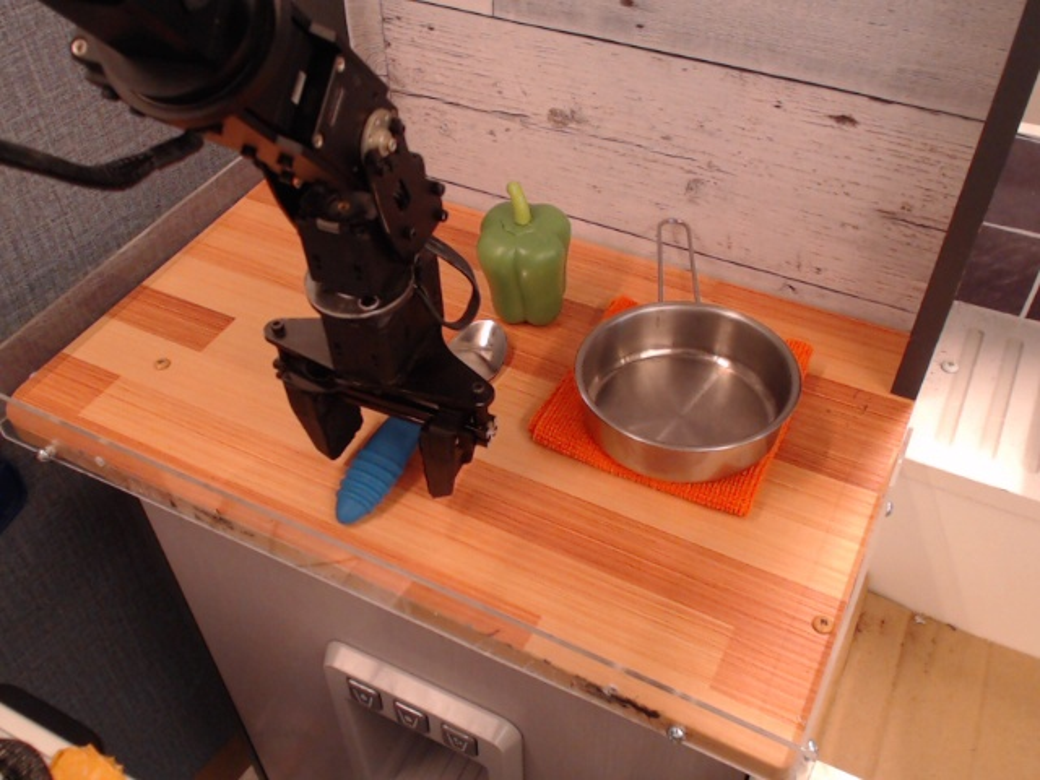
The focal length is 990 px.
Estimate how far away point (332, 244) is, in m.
0.34
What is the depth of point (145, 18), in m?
0.20
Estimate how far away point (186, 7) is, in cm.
21.0
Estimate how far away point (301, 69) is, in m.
0.27
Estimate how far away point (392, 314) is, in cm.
35.6
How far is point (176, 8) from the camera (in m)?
0.21
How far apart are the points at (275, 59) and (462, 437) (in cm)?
19.7
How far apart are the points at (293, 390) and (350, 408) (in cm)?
4.0
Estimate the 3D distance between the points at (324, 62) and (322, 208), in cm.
6.7
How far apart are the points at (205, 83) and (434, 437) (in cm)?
19.1
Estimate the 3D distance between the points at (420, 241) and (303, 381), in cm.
9.3
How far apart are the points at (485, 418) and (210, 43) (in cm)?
20.1
